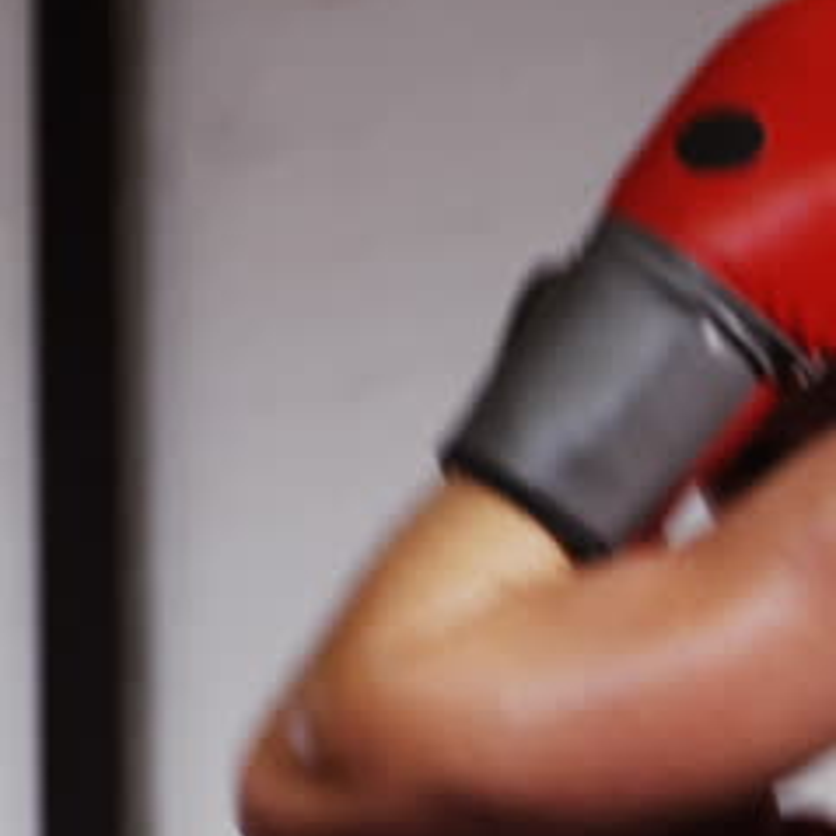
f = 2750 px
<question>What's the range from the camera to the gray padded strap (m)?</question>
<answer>1.01 meters.</answer>
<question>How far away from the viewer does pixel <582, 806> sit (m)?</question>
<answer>0.94 meters.</answer>
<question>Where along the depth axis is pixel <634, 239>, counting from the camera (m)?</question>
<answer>1.03 meters.</answer>
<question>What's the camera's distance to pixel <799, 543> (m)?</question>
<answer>0.94 meters.</answer>
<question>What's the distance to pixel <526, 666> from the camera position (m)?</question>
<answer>0.94 meters.</answer>
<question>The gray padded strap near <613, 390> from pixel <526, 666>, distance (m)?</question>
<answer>0.13 meters.</answer>
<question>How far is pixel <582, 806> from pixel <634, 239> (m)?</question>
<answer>0.23 meters.</answer>
